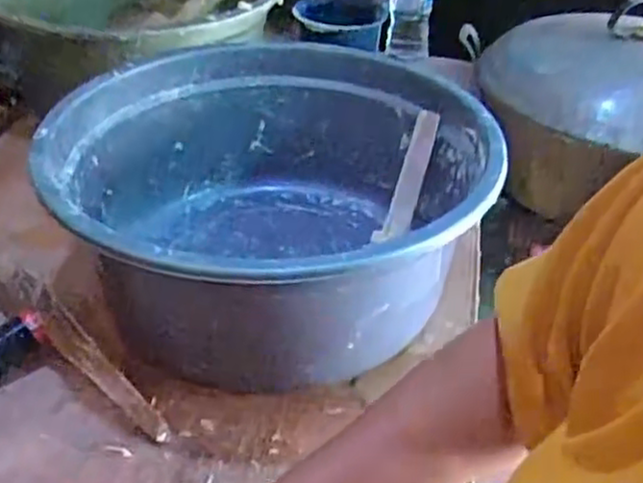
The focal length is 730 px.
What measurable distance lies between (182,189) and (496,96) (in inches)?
17.86

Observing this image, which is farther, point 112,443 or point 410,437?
point 112,443

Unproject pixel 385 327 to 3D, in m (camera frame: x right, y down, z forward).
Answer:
(0.056, 0.074, 0.628)

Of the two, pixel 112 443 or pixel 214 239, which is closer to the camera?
pixel 112 443

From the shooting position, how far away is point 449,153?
74.3 centimetres

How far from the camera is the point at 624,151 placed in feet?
3.194

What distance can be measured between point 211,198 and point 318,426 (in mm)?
365

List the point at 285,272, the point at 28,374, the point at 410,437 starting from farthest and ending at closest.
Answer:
the point at 28,374 → the point at 285,272 → the point at 410,437

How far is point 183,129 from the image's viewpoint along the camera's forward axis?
33.27 inches

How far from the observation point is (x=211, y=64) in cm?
83.0

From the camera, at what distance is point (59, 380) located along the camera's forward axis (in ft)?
2.101

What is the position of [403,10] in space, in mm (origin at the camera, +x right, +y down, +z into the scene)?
(126, -356, 1100)

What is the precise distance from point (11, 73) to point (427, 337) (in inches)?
32.84

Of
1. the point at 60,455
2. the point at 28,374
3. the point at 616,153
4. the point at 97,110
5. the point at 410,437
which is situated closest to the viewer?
the point at 410,437

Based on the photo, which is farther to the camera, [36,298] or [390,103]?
[390,103]

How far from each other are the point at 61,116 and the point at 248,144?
25.3 cm

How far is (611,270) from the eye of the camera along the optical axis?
0.311 meters

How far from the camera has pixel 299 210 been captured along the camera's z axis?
87.7cm

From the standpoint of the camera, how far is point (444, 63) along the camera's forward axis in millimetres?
1233

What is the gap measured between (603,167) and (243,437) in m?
0.655

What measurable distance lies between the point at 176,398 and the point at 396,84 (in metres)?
0.410

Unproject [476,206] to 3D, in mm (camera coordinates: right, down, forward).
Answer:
(124, -28, 578)

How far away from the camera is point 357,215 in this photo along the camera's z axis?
2.875 ft
